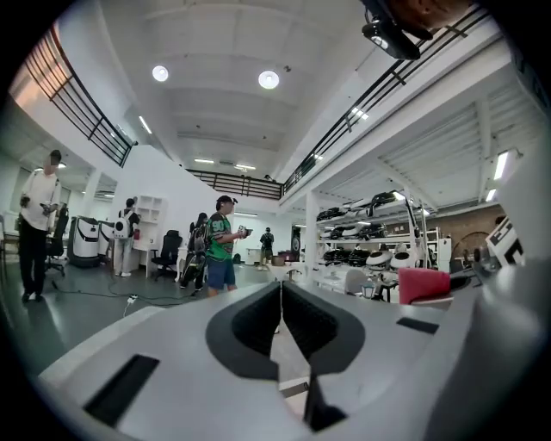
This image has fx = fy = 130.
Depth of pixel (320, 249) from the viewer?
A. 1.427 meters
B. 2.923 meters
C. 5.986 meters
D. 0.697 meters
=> B. 2.923 meters
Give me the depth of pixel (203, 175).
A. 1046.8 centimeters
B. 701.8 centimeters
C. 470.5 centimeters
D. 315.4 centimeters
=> C. 470.5 centimeters
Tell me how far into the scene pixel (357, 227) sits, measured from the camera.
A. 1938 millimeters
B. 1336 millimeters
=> A. 1938 millimeters
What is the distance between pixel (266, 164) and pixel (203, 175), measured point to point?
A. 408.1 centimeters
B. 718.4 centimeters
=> A. 408.1 centimeters
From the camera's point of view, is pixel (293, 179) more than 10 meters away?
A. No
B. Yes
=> A. No
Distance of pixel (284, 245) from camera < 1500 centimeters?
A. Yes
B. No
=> A. Yes
